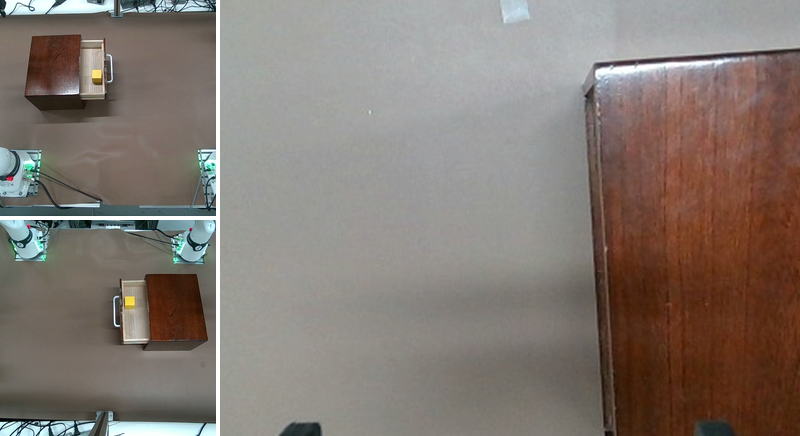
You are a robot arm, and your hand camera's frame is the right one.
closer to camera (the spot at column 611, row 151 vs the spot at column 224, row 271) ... the spot at column 611, row 151
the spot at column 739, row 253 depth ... 386 millimetres
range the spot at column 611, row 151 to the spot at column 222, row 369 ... 478 millimetres
